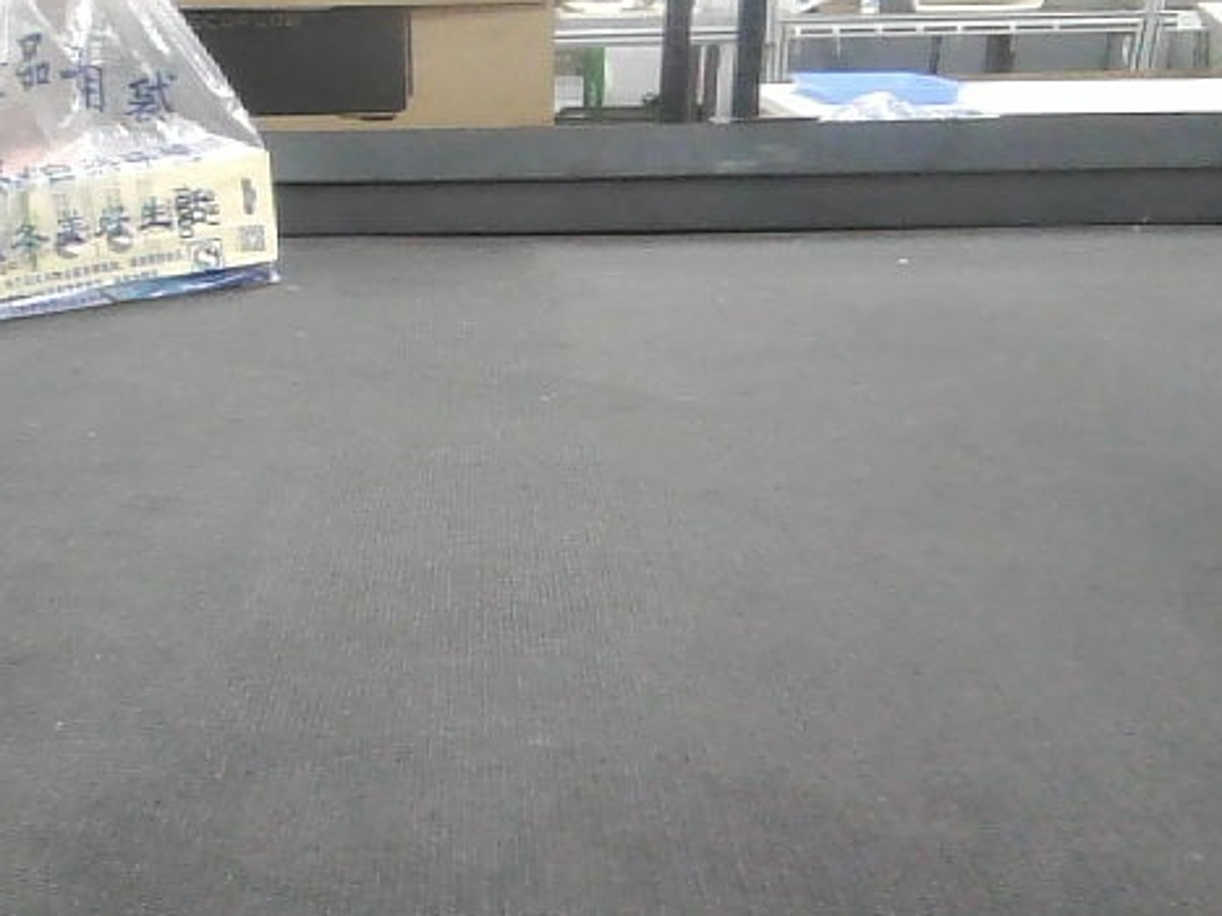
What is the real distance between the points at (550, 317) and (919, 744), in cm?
46.7
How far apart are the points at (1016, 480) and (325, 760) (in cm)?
32.9
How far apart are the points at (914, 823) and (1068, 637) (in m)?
0.122
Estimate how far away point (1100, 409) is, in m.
0.594
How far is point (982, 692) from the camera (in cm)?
36.9
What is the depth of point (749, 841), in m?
0.306
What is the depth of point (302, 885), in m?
0.293
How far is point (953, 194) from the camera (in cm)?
96.2
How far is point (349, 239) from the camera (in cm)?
99.4
